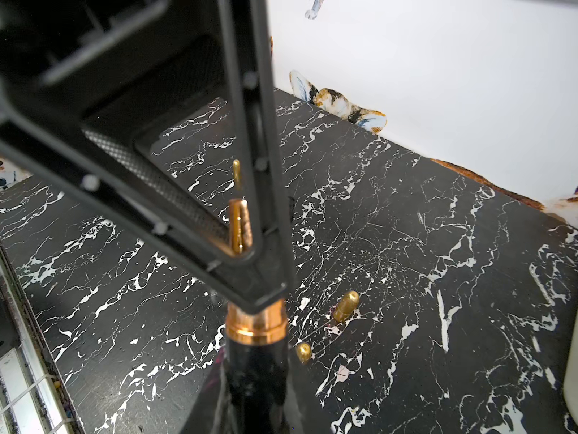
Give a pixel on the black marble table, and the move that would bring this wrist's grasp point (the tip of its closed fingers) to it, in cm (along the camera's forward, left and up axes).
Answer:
(412, 245), offset (33.5, -21.1, 0.8)

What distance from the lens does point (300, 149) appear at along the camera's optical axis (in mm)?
551

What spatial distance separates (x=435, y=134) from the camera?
1.789 ft

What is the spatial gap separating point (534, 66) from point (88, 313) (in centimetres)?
74.7

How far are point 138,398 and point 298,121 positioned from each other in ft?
1.903

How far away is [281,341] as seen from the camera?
7.0 centimetres

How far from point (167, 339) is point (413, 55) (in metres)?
0.621

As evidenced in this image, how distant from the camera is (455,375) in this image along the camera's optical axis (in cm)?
32.3

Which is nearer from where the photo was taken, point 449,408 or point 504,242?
point 449,408

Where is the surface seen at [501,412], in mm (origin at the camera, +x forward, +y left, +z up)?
(305, -239, -208)

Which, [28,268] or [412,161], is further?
[412,161]

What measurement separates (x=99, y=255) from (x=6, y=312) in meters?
0.132

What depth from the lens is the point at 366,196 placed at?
0.483 m

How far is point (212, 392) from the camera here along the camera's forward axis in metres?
0.062

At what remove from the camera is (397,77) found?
0.531 metres

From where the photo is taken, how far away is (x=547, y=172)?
47.4 centimetres

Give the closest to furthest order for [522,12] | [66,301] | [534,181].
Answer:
[66,301], [522,12], [534,181]

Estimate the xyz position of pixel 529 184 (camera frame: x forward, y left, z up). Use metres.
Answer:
(0.499, -0.432, 0.055)
